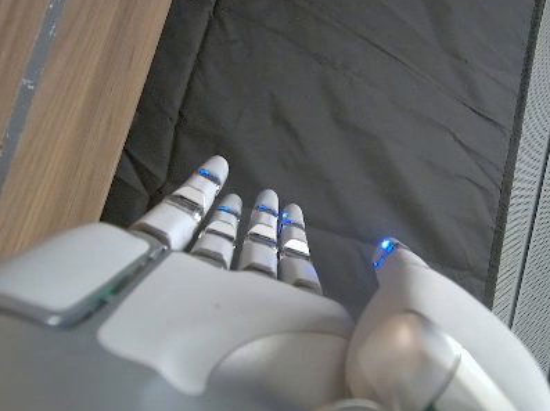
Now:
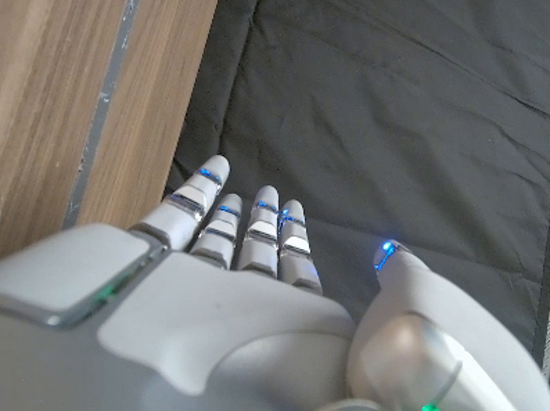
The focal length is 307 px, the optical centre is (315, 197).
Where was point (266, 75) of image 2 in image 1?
[225, 69]
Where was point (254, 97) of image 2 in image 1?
[212, 91]
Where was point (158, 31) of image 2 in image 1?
[98, 19]
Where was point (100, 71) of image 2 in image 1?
[22, 57]
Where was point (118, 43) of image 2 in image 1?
[45, 30]
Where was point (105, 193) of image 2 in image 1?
[35, 180]
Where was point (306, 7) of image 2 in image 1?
[269, 4]
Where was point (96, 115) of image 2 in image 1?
[18, 101]
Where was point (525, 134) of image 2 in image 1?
[476, 141]
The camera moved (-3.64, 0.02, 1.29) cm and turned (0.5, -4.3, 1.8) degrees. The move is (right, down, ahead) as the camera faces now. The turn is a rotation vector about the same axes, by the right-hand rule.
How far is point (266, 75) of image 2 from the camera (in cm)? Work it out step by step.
Same point in image 1: (225, 69)
Lens distortion: small, but non-square pixels can throw off triangulation
Estimated depth ≈ 52.9 cm
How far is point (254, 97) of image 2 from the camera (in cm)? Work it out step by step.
Same point in image 1: (212, 91)
Lens distortion: small, but non-square pixels can throw off triangulation
Estimated depth ≈ 52.0 cm
